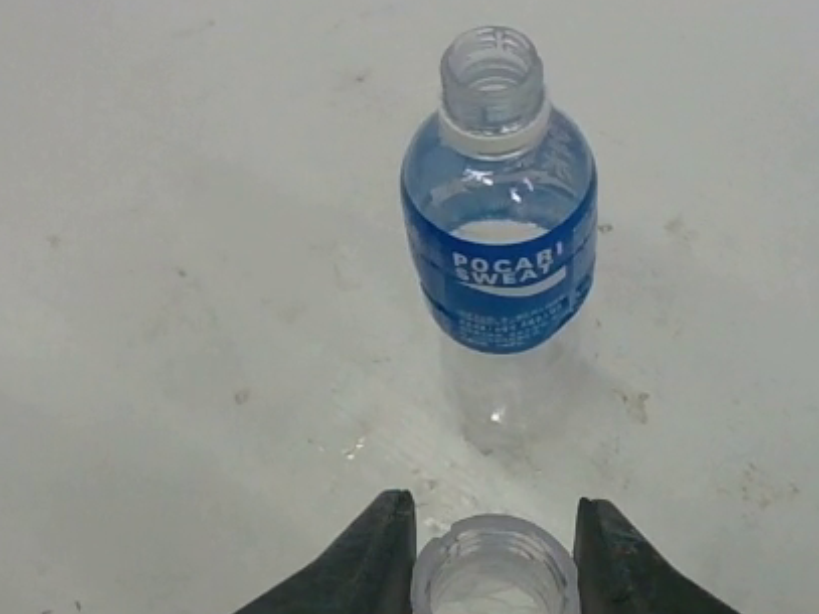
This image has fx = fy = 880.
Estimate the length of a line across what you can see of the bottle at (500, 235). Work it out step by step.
Real size ~ 5.8 cm
Endpoints: (413, 253), (595, 217)
Size in pixels = sqrt((595 - 413)**2 + (253 - 217)**2) = 186 px
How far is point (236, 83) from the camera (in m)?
0.478
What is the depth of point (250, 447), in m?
0.410
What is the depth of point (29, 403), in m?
0.419
